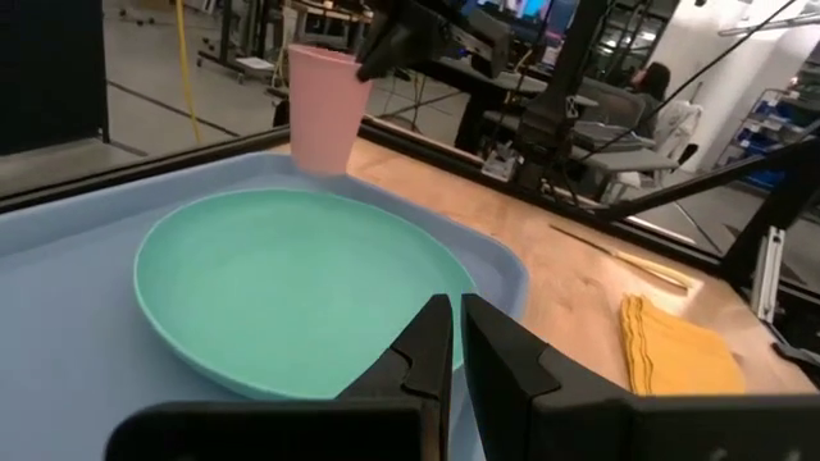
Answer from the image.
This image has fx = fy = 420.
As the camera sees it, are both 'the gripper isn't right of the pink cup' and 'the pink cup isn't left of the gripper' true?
no
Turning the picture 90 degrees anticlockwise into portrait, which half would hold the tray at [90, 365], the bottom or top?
bottom
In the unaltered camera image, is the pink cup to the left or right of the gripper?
left
